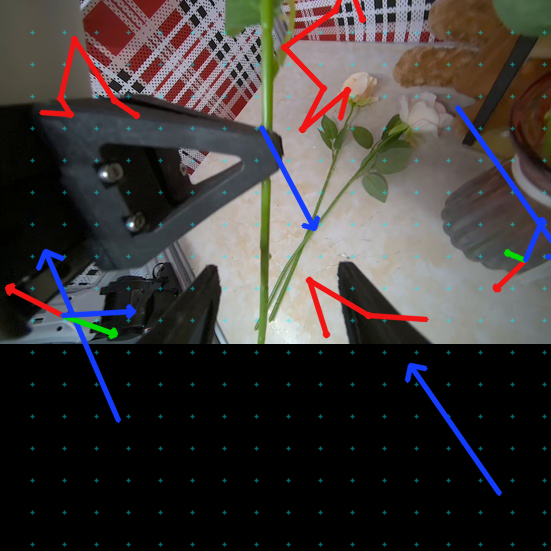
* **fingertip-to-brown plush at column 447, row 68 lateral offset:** 270 mm right
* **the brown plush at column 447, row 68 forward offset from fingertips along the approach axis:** 282 mm
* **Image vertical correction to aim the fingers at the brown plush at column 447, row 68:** Up
